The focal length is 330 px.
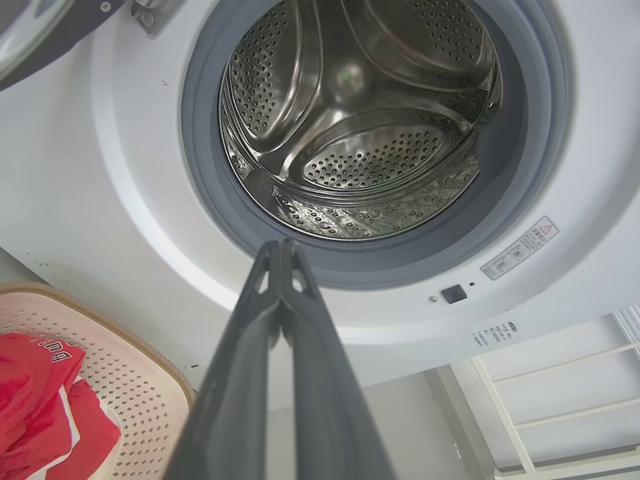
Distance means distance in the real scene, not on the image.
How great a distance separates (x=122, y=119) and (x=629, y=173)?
1.529ft

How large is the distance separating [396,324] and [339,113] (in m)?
0.427

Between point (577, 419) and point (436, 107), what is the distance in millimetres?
1916

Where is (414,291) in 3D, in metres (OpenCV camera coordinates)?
(0.112, 0.062, 0.410)

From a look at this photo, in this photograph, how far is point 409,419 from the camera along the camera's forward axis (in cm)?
121.6

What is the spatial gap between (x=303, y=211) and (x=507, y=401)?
1716mm

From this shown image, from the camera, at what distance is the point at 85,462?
38.2 cm

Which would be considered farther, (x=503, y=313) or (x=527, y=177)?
(x=503, y=313)

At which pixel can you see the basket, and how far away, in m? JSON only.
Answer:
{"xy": [142, 387], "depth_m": 0.428}

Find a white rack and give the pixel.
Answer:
(595, 393)

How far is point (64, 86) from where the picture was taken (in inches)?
10.73

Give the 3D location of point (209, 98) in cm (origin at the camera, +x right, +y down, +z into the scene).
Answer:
(-10.1, -13.1, 29.1)

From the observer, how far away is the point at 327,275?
0.401 meters

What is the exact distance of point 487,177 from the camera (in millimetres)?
366

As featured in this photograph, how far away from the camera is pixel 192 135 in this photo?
31.2 centimetres

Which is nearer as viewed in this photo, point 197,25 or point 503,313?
point 197,25

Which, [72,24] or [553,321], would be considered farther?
[553,321]

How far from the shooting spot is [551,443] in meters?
1.803

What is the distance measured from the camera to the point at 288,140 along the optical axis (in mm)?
700
